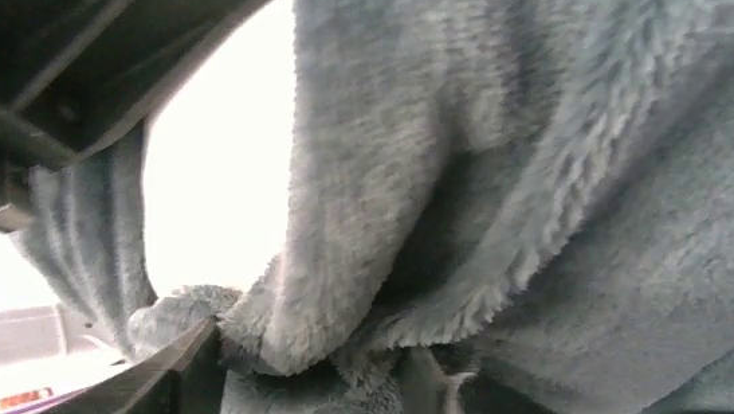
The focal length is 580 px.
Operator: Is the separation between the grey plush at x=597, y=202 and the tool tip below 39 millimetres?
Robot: No.
